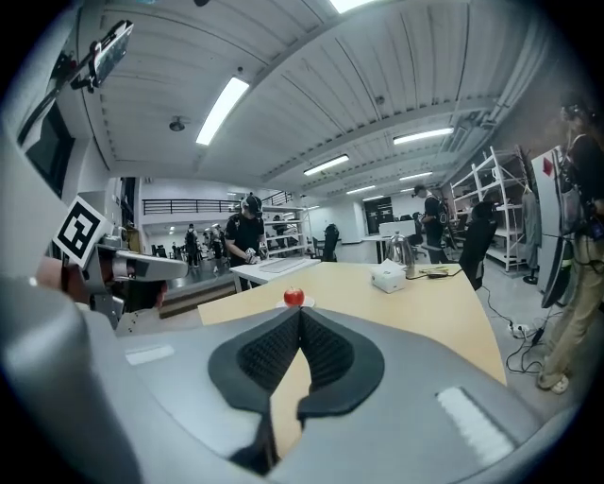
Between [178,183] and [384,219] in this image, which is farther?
[178,183]

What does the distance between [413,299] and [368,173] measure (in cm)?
496.7

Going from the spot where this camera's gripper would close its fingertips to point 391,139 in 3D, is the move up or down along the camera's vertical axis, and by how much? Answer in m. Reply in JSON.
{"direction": "up", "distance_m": 2.207}

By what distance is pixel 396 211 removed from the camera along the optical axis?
4.48 m

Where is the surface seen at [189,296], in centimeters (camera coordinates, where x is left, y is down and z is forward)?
(234.9, 122.9, 237.0)

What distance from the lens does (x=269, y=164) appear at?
10.811 feet

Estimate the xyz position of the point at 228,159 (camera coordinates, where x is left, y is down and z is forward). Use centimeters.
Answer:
(161.0, -169.7, 268.7)

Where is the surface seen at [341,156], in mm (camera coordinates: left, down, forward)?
(-800, -1673, 2680)

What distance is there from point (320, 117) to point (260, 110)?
3.086 ft

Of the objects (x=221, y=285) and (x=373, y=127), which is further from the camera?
(x=221, y=285)

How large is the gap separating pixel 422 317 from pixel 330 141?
314.0 cm

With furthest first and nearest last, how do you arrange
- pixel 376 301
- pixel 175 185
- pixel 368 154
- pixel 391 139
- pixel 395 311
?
pixel 175 185 → pixel 368 154 → pixel 391 139 → pixel 376 301 → pixel 395 311

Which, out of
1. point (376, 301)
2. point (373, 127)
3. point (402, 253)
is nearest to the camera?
point (376, 301)

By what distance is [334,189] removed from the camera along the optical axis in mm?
5203

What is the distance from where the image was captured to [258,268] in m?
1.24

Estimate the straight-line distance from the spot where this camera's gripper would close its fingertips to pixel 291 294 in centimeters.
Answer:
41.4

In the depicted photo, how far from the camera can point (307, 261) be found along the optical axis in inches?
51.43

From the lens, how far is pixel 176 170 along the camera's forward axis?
2427mm

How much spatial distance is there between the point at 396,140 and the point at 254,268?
3056 mm

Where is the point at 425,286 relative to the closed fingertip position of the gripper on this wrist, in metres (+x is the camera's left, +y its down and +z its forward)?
(-0.502, 0.149, 0.348)

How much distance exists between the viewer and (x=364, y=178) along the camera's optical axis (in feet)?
15.41

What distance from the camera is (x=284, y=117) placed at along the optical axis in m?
1.83

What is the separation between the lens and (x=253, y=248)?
1598mm

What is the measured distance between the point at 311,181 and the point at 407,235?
3.70m

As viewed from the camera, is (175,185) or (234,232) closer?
(234,232)

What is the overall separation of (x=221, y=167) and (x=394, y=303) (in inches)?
153.58

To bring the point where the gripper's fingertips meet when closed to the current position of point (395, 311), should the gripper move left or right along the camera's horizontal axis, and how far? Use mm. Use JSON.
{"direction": "right", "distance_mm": 299}
